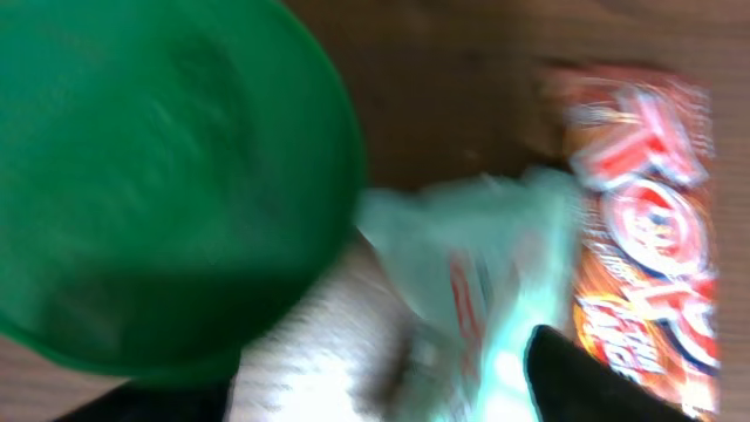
Prompt: Suppose the red packet located at (634, 109) stays put and the pale green plastic packet located at (472, 240) is blown toward it. Would the pale green plastic packet located at (472, 240) drift to the right in the photo?
Response: yes

Prompt: If you crop this photo from the top edge downward, is the pale green plastic packet located at (472, 240) the last of the two to be cut away, compared with the red packet located at (634, 109)?
Response: yes

Prompt: Seen from the camera, does reaching the red packet located at (634, 109) from its left put the hand between the pale green plastic packet located at (472, 240) and the red packet located at (634, 109)?
Response: yes

